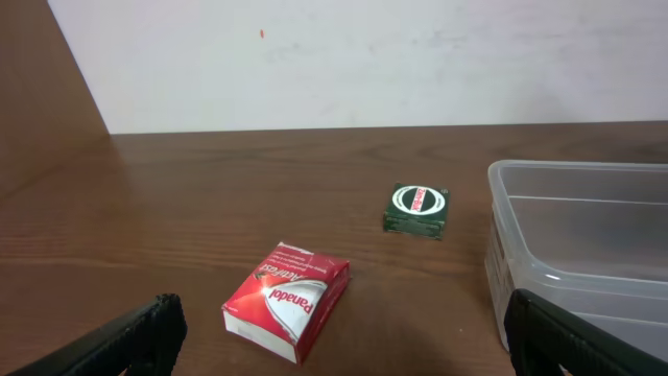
Q: If this image were projected onto a see-through screen, is the container at [578, 249] on the left or right for viewers on the projector's side?
A: Right.
Q: With x increasing rightward, is the step dx from the container at [578, 249] to the image centre positive?
A: No.
